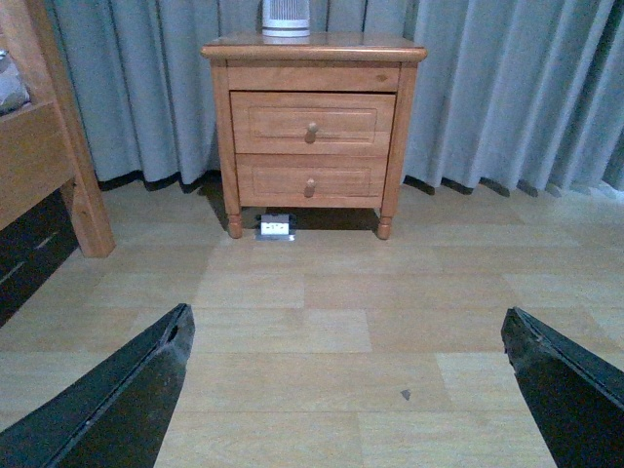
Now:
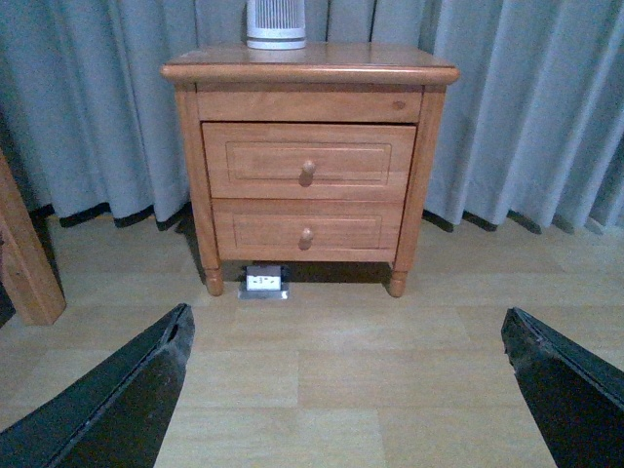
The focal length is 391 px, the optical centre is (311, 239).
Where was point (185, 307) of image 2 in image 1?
on the gripper
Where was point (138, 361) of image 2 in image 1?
on the gripper
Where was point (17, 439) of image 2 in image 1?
on the gripper
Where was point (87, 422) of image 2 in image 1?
on the gripper
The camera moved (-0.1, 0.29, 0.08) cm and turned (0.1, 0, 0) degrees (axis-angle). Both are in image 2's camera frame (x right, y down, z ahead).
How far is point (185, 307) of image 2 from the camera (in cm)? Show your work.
Same point in image 1: it moves with the camera, so can't triangulate
Estimated depth: about 9.7 cm
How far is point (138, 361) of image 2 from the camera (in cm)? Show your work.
Same point in image 1: it moves with the camera, so can't triangulate
Estimated depth: about 7.7 cm
